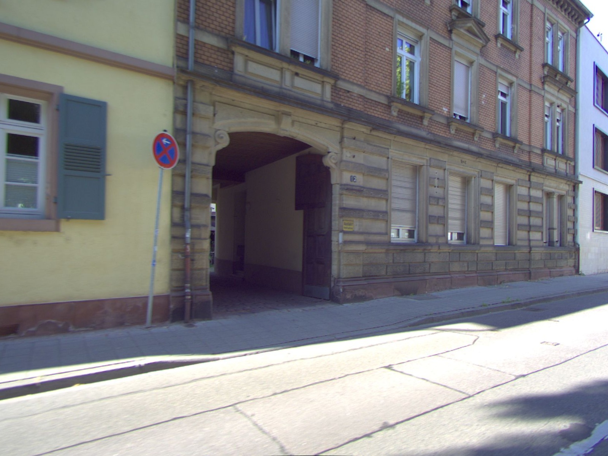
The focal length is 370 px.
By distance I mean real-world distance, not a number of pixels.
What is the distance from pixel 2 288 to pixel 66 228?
1.12 meters

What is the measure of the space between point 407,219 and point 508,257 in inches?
216

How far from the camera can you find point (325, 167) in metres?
9.30

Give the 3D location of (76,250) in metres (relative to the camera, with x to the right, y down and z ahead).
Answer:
(-3.57, 0.34, 5.96)

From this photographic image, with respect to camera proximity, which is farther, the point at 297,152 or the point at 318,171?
the point at 297,152

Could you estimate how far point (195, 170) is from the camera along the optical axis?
687 centimetres

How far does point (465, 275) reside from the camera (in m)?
11.9

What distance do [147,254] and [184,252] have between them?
23.6 inches

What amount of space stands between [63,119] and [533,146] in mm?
15628

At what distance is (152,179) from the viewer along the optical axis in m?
6.55

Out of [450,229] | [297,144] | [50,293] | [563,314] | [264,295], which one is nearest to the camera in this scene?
[50,293]

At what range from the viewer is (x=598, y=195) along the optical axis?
20.0 metres

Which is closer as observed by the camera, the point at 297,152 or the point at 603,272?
the point at 297,152

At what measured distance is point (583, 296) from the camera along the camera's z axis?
406 inches

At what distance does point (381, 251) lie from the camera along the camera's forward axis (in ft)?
31.7

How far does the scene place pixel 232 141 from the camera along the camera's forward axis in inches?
394

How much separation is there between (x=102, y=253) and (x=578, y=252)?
19772 millimetres

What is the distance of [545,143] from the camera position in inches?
622

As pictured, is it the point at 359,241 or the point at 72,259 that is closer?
the point at 72,259

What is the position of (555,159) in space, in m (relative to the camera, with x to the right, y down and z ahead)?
(10.75, -2.82, 15.78)

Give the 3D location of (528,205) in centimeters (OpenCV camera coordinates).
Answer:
(877, -84, 1440)

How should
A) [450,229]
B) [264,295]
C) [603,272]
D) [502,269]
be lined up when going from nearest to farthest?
1. [264,295]
2. [450,229]
3. [502,269]
4. [603,272]

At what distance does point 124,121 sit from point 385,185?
6.31 metres
